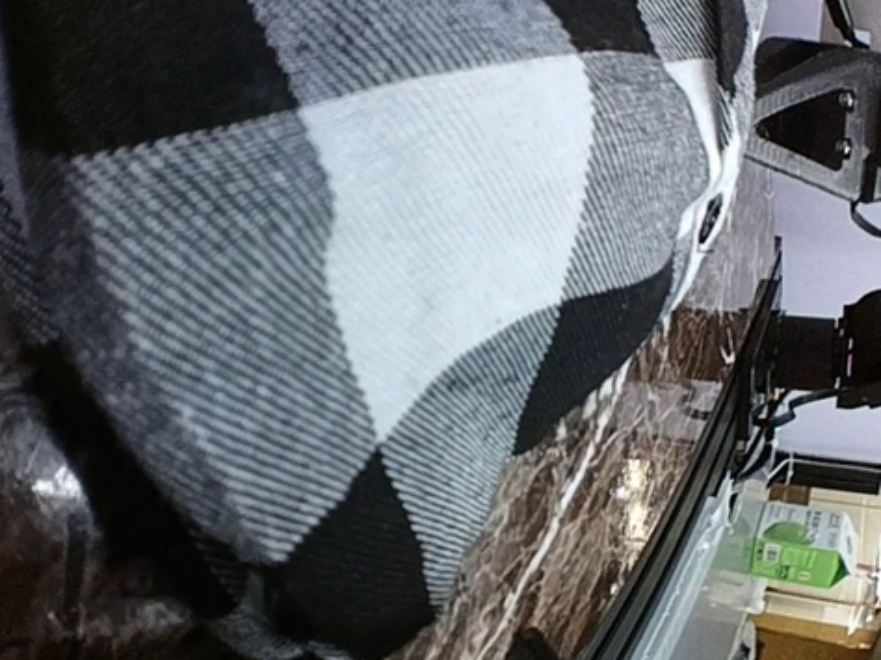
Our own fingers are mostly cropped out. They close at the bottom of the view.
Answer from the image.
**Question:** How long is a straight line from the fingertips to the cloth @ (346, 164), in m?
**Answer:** 0.078m

